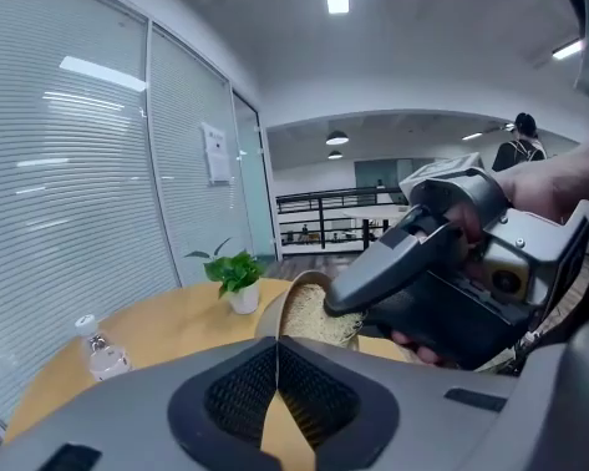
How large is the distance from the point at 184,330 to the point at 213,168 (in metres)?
1.308

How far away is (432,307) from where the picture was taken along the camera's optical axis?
0.377 feet

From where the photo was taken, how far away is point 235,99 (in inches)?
78.54

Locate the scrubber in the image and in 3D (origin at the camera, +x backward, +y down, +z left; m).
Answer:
(311,313), at (-0.144, 0.062, -0.015)

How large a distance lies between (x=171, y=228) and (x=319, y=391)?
113.4 centimetres

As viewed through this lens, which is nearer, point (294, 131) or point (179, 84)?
point (179, 84)

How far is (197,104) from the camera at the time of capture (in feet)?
3.988

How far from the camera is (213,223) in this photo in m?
1.359

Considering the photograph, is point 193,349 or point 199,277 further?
point 199,277

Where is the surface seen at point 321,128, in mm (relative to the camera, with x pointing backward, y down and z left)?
(-3979, -2412, -654)

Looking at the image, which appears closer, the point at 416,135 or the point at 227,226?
the point at 227,226

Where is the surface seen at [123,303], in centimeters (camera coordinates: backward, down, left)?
(-60.0, 29.6, 74.0)

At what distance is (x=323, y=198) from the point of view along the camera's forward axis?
2.967 metres

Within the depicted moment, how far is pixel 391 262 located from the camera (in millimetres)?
117

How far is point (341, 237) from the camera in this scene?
9.924ft

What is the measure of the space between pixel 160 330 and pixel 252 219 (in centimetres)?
177.4

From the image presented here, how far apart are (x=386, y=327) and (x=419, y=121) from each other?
5265 mm

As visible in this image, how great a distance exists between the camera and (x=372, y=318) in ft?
0.432
